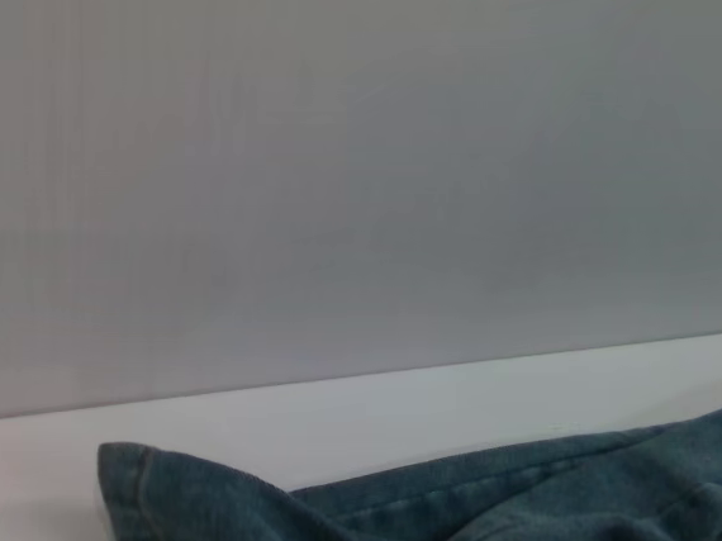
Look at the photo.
* **estimated 3D distance, the grey wall seen at 347,169 to pixel 603,207 (cm):** 13.6
* **3D distance between pixel 419,342 and pixel 238,167 (cm):** 14.5
* **pixel 314,502/pixel 592,400 farther from lens:** pixel 592,400
* **viewer distance to the grey wall seen at 347,169 (cm):** 29.7
* **farther from viewpoint pixel 326,235 vs pixel 603,207:** pixel 603,207
* **camera range to pixel 419,342 (cm):** 38.0
